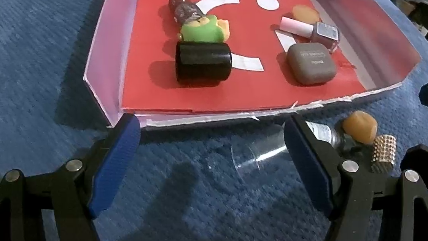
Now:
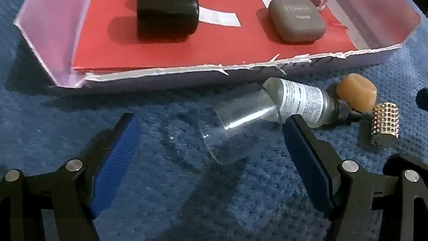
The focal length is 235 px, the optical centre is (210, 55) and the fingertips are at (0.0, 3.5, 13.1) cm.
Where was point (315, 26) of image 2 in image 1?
[328, 70]
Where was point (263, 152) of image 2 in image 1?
[282, 178]
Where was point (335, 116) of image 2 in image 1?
[341, 148]
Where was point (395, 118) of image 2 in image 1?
[392, 148]
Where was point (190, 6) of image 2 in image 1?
[223, 57]
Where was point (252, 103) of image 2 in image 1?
[274, 141]
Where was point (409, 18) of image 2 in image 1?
[411, 56]
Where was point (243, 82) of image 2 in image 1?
[267, 122]
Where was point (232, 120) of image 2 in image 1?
[258, 154]
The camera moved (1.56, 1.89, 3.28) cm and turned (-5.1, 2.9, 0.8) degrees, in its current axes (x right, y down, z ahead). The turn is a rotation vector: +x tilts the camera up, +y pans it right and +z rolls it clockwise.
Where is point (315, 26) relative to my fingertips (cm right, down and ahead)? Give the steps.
Match in image 1: (328, 70)
Lens distortion: too large to triangulate
Estimated depth ≈ 19.1 cm
Right of the camera ≈ 9.3 cm
Down from the camera ≈ -2.6 cm
From the fingertips = (right, down, depth) - fingertips = (9.3, -2.6, 19.1) - (0.0, 3.5, 13.1) = (9.3, -6.1, 6.0) cm
Is that point where the fingertips would close? no
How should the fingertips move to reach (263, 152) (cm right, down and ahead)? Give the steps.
Match in image 1: (282, 178)
Lens distortion: too large to triangulate
Estimated depth ≈ 13.5 cm
Right of the camera ≈ 3.3 cm
Down from the camera ≈ 6.0 cm
From the fingertips = (right, down, depth) - fingertips = (3.3, 6.0, 13.5) - (0.0, 3.5, 13.1) = (3.3, 2.5, 0.4) cm
Is that point where the fingertips would close? no
